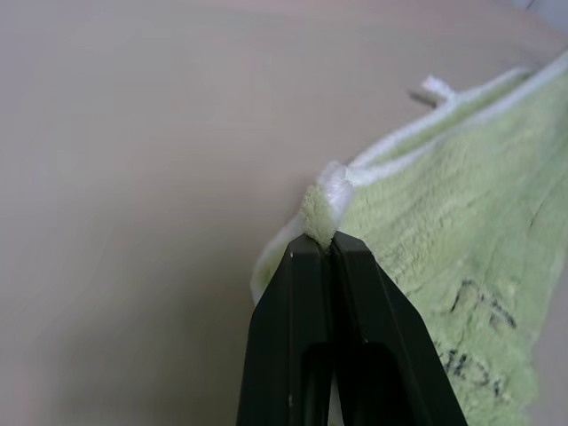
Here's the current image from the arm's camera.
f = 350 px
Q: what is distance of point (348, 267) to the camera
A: ~7.2 centimetres
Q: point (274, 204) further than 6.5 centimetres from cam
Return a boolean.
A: true
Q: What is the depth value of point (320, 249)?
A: ~8.2 centimetres
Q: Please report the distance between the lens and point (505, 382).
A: ~10.7 centimetres
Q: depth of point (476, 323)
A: ~11.5 centimetres
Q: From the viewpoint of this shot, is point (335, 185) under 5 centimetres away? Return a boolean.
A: false
